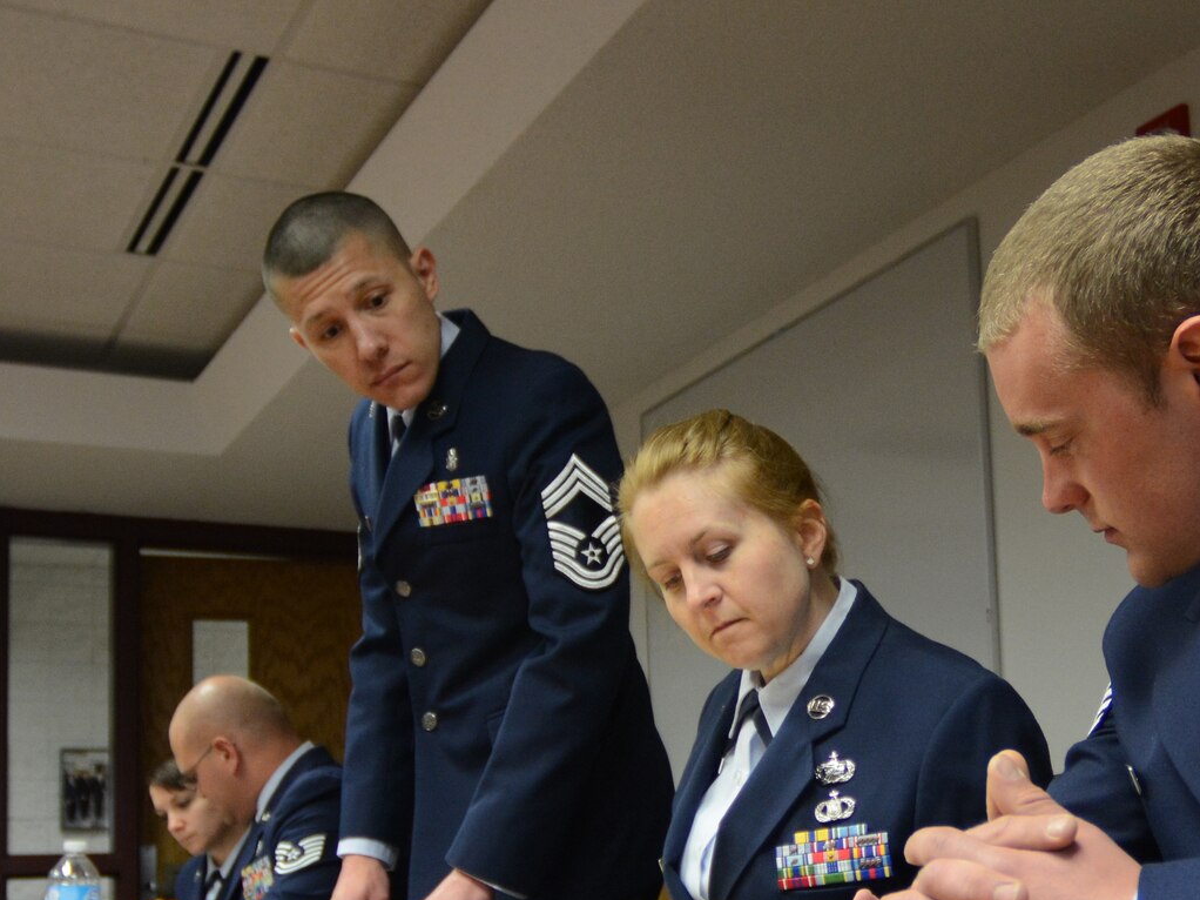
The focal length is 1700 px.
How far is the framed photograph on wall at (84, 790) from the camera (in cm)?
679.7
